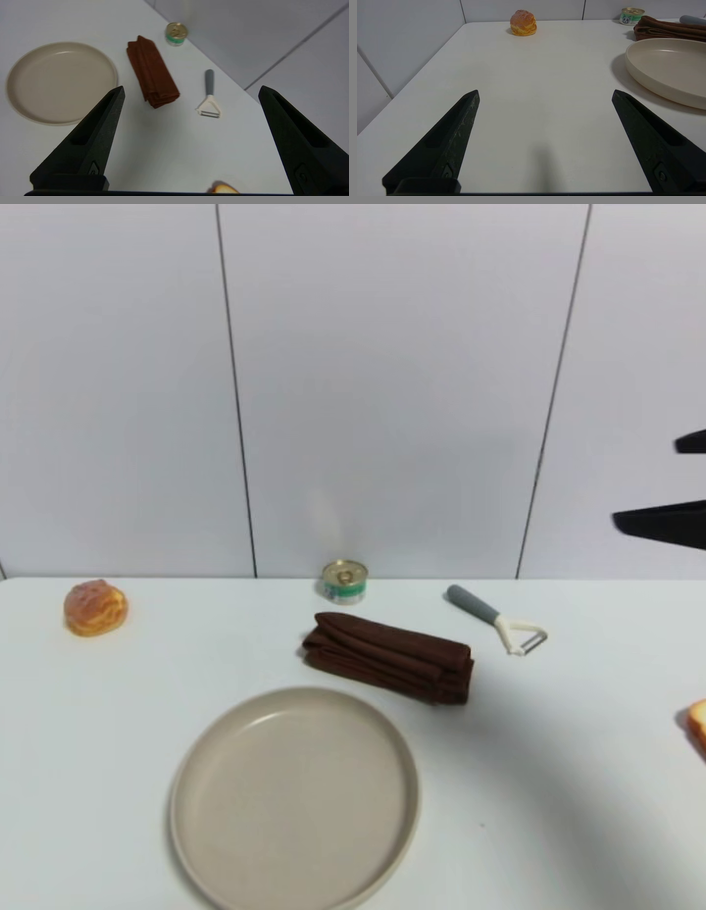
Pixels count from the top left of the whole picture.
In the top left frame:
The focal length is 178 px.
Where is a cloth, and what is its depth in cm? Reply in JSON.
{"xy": [151, 71], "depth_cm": 44.5}
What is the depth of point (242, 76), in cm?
53.0
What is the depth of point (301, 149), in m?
0.082
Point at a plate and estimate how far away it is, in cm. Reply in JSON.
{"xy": [61, 81], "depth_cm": 40.3}
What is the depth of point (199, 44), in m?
0.577
